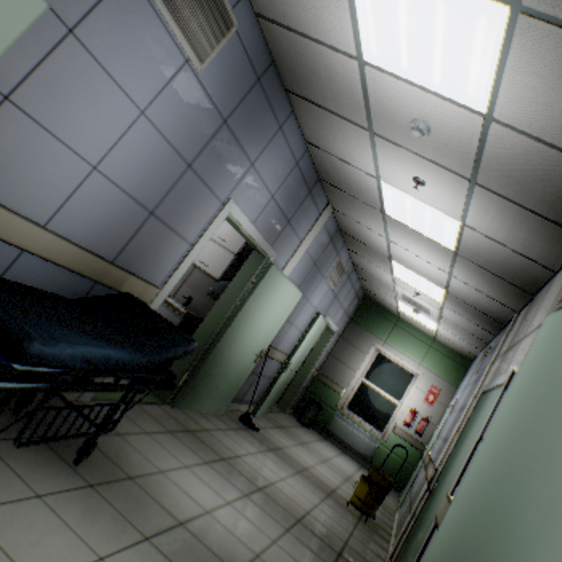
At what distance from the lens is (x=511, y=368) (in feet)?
14.5

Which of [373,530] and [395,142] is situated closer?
[395,142]

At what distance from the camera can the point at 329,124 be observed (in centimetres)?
480

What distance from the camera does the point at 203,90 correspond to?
12.7ft

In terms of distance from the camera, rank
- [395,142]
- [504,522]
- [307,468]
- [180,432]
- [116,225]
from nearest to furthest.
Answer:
[504,522]
[116,225]
[395,142]
[180,432]
[307,468]

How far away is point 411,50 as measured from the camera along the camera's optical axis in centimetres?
297

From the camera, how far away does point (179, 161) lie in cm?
414

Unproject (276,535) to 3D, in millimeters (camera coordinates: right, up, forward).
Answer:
(9, -2145, 4944)

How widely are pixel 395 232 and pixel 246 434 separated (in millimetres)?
3580

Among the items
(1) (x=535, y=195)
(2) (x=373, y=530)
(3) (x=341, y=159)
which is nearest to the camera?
(1) (x=535, y=195)

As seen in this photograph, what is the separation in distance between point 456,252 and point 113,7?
452cm

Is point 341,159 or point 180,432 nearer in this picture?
point 341,159

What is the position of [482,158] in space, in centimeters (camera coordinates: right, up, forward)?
(152, 92, 361)

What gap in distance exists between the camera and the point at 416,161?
436 centimetres

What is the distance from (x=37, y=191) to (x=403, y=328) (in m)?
10.6

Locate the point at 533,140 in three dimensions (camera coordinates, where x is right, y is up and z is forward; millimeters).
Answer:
(1623, 899, 3028)

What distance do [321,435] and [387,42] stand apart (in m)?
10.8

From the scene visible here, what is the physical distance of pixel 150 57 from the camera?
3275 mm

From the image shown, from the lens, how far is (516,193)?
378cm

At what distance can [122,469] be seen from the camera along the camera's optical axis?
4.21 m

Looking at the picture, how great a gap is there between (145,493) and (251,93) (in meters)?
3.19

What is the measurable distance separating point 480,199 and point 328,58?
5.90ft

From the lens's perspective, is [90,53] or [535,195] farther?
[535,195]
